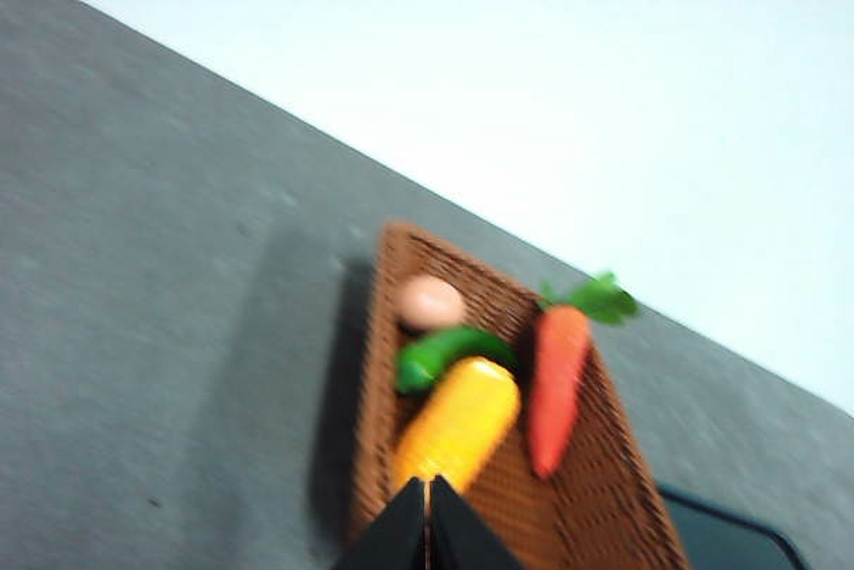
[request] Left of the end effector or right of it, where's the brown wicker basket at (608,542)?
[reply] Right.
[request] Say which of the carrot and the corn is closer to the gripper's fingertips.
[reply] The corn.
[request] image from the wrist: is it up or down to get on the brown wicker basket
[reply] Down.
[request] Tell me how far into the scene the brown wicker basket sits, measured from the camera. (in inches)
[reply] 14.5 inches.
